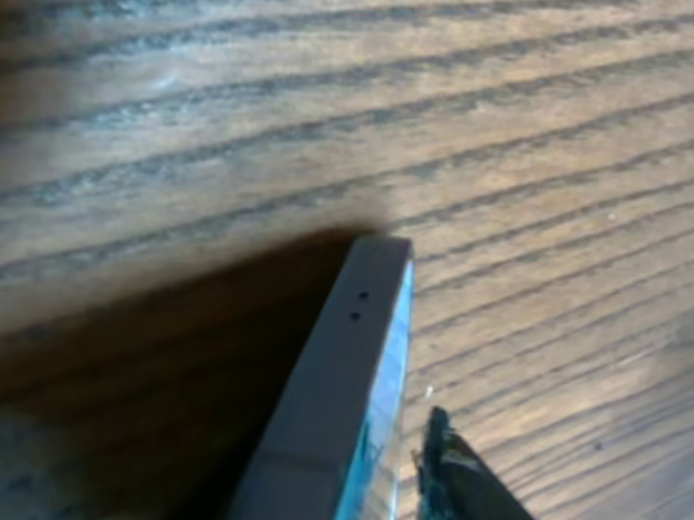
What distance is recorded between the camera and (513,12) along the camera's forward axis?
0.088 m

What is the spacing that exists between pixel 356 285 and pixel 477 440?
0.212 ft

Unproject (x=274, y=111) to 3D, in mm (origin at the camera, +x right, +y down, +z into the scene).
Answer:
(-9, -18, 76)

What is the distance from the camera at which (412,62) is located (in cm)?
8.3

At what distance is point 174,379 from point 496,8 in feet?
0.223

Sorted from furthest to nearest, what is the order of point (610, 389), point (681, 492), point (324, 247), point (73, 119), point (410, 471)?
point (681, 492), point (610, 389), point (410, 471), point (324, 247), point (73, 119)

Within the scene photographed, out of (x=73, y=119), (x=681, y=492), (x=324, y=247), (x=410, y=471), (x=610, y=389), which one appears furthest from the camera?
(x=681, y=492)

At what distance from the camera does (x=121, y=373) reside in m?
0.079

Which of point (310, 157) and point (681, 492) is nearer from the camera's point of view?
point (310, 157)

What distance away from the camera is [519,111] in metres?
0.098

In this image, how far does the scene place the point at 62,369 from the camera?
0.075 meters

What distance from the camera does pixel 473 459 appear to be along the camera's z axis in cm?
8.1

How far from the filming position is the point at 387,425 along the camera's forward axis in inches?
3.05

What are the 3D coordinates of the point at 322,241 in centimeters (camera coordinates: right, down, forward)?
(-0.3, -0.3, 8.7)

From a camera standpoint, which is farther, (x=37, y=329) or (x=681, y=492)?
(x=681, y=492)

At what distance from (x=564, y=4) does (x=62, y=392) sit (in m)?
0.089

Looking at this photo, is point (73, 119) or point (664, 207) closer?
point (73, 119)

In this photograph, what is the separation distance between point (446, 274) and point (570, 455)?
0.081 metres

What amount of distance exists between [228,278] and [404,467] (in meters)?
0.059

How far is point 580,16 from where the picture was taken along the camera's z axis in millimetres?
96

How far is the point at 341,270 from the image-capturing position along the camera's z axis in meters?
0.091

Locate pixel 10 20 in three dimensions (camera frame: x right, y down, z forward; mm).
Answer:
(-31, -22, 57)

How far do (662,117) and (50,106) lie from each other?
10.8 centimetres
